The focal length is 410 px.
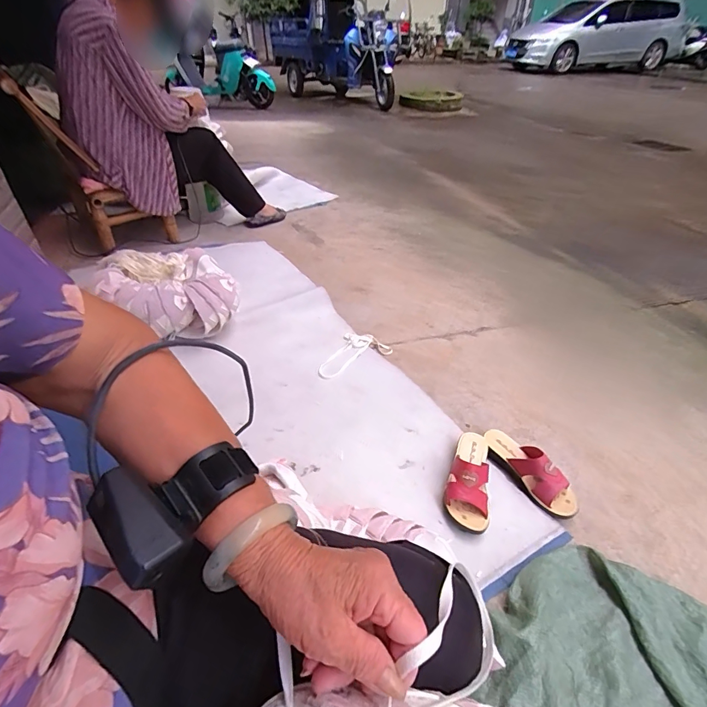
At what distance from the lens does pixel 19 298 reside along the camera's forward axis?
0.701 ft

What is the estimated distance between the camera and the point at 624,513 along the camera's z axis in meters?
0.849

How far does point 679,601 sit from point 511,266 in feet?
4.379

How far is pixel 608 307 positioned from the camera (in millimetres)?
1541

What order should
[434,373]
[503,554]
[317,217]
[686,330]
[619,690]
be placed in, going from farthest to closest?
[317,217] > [686,330] > [434,373] > [503,554] > [619,690]

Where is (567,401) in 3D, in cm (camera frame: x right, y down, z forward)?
(58.3, 13.2, 111.9)

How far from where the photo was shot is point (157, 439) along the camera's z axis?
27.1 cm

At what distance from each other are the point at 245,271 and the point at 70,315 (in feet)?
4.687

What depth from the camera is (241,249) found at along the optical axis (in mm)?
1729

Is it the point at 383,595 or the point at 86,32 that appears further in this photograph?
the point at 86,32

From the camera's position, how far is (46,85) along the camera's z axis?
1652 millimetres

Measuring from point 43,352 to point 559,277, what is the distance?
1835 millimetres

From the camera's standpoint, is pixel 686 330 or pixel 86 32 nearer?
pixel 86 32

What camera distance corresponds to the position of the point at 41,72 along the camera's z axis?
5.373ft

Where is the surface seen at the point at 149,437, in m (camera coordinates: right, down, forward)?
(-0.134, 0.055, 0.270)

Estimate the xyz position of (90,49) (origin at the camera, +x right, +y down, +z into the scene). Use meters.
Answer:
(-0.796, -0.922, 1.247)

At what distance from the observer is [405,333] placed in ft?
4.318

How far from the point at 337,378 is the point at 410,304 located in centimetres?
47.4

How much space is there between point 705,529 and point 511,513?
0.397m

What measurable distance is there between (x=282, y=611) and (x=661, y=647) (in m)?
0.729

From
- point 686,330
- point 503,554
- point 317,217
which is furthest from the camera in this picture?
point 317,217

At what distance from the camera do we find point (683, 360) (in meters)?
1.282

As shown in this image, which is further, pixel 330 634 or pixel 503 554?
pixel 503 554
